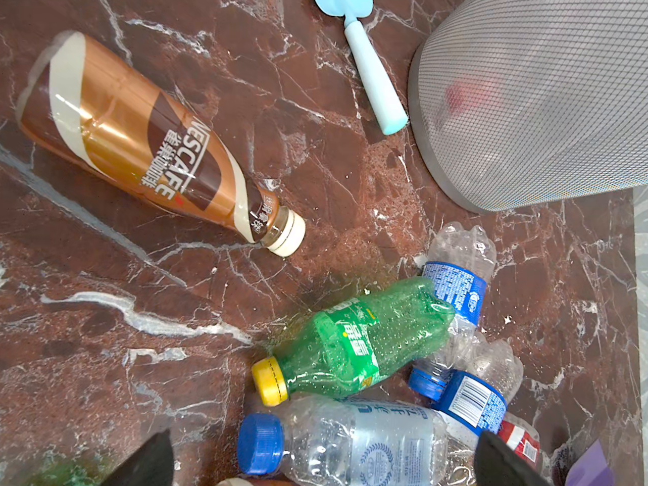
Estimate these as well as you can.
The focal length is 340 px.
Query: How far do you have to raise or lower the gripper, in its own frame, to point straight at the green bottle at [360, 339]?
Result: The gripper should go 0.065 meters down.
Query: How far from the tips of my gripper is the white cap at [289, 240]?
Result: The white cap at [289, 240] is 0.165 meters away.
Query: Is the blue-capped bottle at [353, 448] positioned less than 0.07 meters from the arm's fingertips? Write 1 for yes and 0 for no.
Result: 0
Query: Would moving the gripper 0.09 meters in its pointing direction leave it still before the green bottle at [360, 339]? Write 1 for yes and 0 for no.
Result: 1
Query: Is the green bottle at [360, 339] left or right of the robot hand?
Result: Right, as far as I can tell.
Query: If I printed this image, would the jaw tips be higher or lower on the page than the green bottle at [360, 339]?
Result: The jaw tips are lower in the image.
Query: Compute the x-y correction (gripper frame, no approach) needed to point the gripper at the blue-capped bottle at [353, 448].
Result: You'd move 0.022 meters right and 0.117 meters down.
